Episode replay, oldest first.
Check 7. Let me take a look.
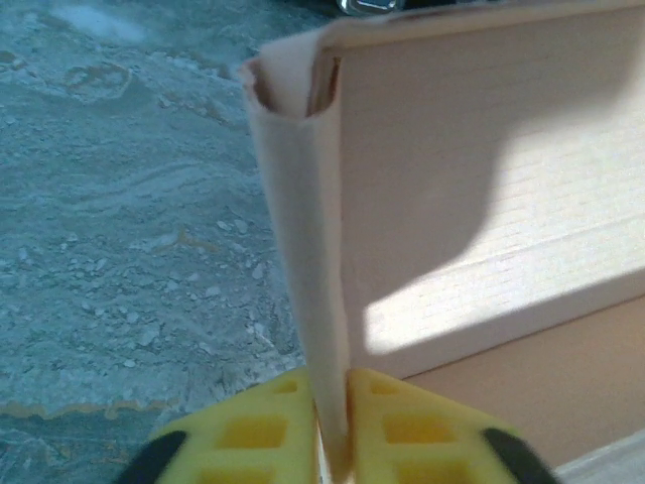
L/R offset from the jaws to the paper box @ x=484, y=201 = 1.6 inches right
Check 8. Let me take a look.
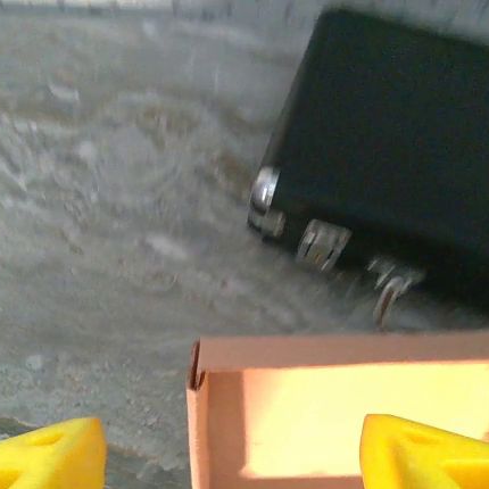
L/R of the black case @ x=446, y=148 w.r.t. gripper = right
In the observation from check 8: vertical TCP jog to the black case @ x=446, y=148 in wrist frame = 0.8 inches up
